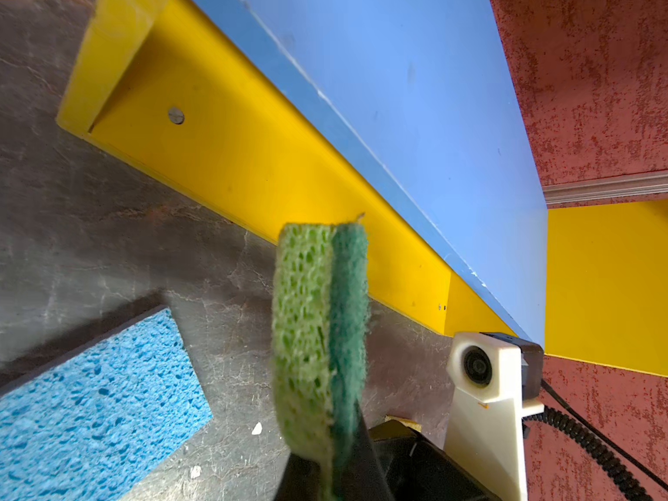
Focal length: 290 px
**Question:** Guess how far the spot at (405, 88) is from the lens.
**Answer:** 12.3 cm.

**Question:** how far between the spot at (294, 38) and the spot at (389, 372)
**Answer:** 36.9 cm.

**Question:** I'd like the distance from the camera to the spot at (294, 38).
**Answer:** 7.8 cm.

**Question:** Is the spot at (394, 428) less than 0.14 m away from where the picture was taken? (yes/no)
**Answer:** No.

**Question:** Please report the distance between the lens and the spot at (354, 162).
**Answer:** 11.0 cm.

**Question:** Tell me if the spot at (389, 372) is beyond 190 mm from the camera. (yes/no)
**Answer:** Yes.

